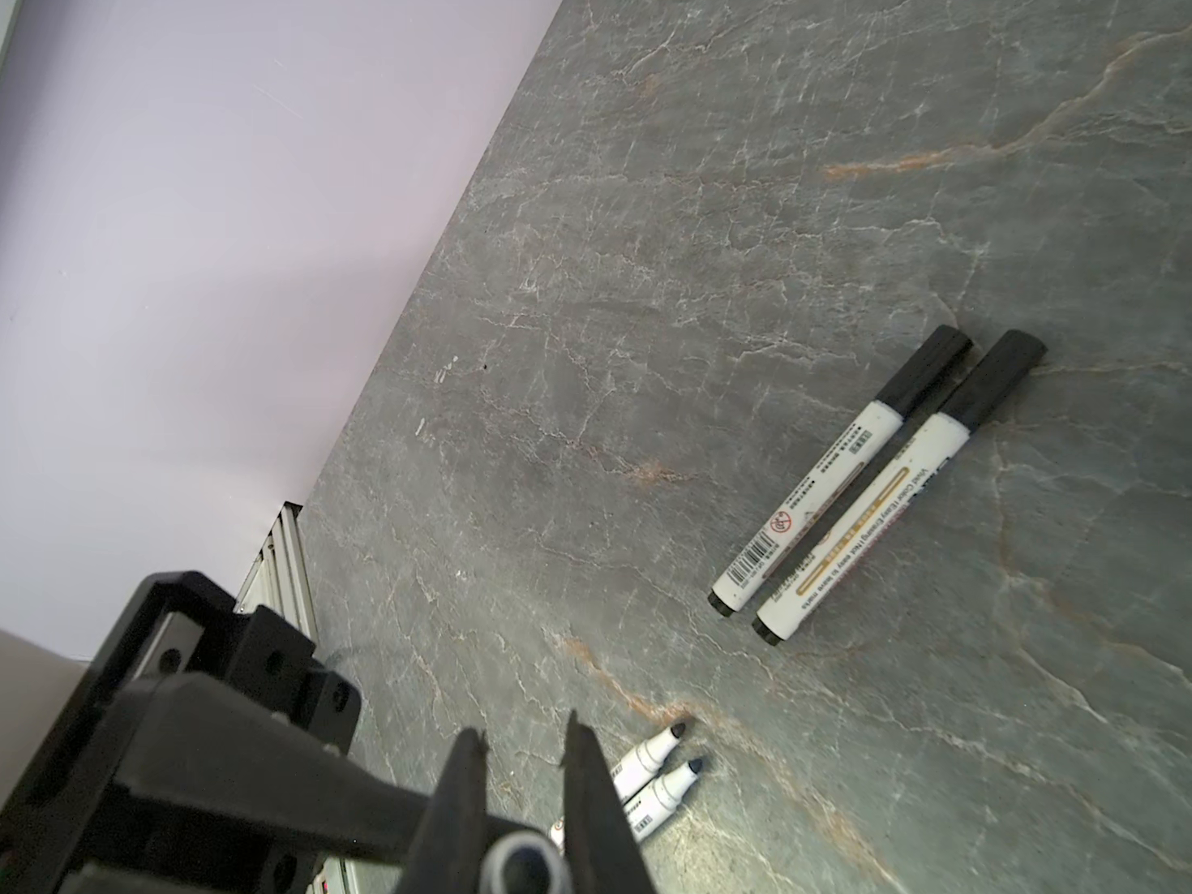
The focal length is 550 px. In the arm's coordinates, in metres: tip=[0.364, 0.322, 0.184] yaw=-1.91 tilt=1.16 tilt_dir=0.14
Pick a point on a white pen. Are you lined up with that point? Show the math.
White pen: pixel (945, 346)
Where the gripper would land, going straight down: (857, 753)
Gap right in the image ≈ 0.069 m
Gap up in the image ≈ 0.125 m
Image right, in the arm's axes = (cos(yaw), sin(yaw)) = (cos(-1.91), sin(-1.91)) = (-0.333, -0.943)
Image up, in the arm's axes = (-sin(yaw), cos(yaw)) = (0.943, -0.333)
Move = gap right * image right + gap up * image up = 0.069 * (-0.333, -0.943) + 0.125 * (0.943, -0.333) = (0.095, -0.107) m
New position = tip + move = (0.364, 0.322) + (0.095, -0.107) = (0.459, 0.215) m
Length of the move = sqrt(0.095^2 + (-0.107)^2) = 0.143 m
Lined up (within 0.02 m)? 0.143 >= 0.02, so no
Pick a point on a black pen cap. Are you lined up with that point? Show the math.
Black pen cap: pixel (1016, 353)
Where the gripper would land, going straight down: (857, 753)
Gap right in the image ≈ 0.086 m
Gap up in the image ≈ 0.113 m
Image right, in the arm's axes = (cos(yaw), sin(yaw)) = (cos(-1.91), sin(-1.91)) = (-0.333, -0.943)
Image up, in the arm's axes = (-sin(yaw), cos(yaw)) = (0.943, -0.333)
Move = gap right * image right + gap up * image up = 0.086 * (-0.333, -0.943) + 0.113 * (0.943, -0.333) = (0.078, -0.119) m
New position = tip + move = (0.364, 0.322) + (0.078, -0.119) = (0.442, 0.203) m
Length of the move = sqrt(0.078^2 + (-0.119)^2) = 0.142 m
Lined up (within 0.02 m)? 0.142 >= 0.02, so no
